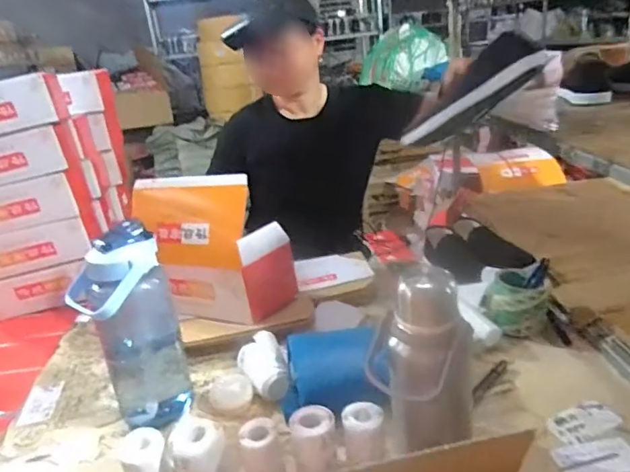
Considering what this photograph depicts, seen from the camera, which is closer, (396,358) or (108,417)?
(396,358)

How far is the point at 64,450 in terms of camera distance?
0.756 metres

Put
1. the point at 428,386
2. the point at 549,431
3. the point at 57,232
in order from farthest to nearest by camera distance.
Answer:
the point at 57,232 → the point at 549,431 → the point at 428,386

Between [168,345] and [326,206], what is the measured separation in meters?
0.810

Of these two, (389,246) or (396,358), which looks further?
(389,246)

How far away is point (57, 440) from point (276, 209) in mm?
825

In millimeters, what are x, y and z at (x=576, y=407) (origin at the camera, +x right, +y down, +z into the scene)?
(357, 235, 701)

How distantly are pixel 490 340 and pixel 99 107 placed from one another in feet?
4.260

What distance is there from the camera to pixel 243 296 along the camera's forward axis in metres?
0.916

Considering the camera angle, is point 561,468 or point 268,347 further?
point 268,347

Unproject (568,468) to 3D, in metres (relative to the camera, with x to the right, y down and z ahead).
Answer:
(0.300, 0.276, 0.609)

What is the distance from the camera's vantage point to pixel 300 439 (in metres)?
0.575

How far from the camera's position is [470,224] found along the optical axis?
1.197m

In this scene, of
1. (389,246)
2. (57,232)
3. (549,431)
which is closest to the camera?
(549,431)

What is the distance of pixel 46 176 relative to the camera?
1.233 meters

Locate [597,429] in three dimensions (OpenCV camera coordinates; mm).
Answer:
(364, 250, 662)

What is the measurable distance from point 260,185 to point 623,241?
0.866 meters

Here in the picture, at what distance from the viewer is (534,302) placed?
0.861 metres

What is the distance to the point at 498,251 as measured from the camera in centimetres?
109.4

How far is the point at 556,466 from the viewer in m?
0.610

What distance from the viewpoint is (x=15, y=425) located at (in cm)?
81.1

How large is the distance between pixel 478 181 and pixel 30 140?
1580 millimetres

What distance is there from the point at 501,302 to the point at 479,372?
16.1 centimetres
